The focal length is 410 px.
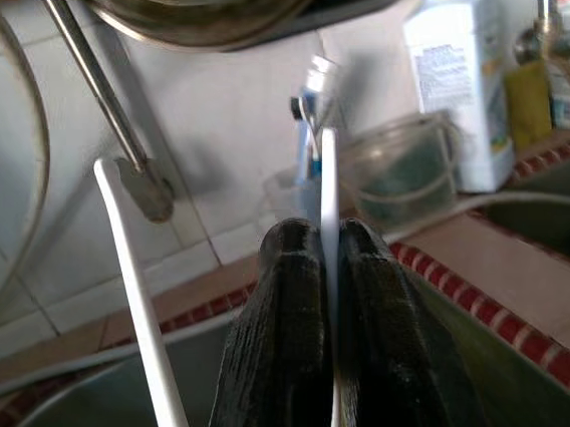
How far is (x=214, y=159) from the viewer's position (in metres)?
0.42

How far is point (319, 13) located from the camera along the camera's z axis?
0.38 meters

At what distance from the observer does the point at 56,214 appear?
39.8cm

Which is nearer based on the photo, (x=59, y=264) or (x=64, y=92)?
(x=64, y=92)

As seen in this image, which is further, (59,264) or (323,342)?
(59,264)

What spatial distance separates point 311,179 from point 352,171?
42 mm

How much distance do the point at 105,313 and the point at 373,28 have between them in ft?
1.38

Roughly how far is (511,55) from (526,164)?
14.1 cm

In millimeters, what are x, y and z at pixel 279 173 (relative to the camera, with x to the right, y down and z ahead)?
(-5, -41, 417)

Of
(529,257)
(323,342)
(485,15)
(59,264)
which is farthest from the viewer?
(59,264)

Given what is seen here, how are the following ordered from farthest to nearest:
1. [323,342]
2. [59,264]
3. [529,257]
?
1. [59,264]
2. [529,257]
3. [323,342]

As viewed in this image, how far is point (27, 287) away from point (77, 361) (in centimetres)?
10.1

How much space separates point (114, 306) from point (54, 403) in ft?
0.35

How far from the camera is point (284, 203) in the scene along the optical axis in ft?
1.30

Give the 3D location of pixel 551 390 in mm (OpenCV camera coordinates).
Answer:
(152, 101, 227)

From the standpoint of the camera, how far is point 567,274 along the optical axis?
0.917 feet

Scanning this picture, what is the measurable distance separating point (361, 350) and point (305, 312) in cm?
1.0

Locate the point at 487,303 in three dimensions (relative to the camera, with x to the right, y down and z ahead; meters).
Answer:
(0.143, 0.064, 0.282)

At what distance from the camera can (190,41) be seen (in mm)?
354

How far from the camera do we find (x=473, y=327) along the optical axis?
0.942 ft

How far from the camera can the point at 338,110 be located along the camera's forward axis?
0.44m

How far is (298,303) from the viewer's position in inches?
2.56
